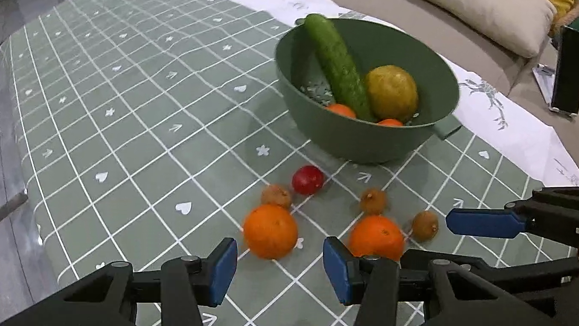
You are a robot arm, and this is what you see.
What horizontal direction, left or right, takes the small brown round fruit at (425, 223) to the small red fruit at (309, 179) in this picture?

left

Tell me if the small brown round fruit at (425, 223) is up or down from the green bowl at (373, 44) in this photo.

down

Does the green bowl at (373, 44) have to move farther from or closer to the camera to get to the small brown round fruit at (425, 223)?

closer

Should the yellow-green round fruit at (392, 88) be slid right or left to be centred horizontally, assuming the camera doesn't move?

left

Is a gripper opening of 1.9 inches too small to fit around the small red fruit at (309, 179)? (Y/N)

N.

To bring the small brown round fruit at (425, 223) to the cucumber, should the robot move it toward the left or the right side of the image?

left

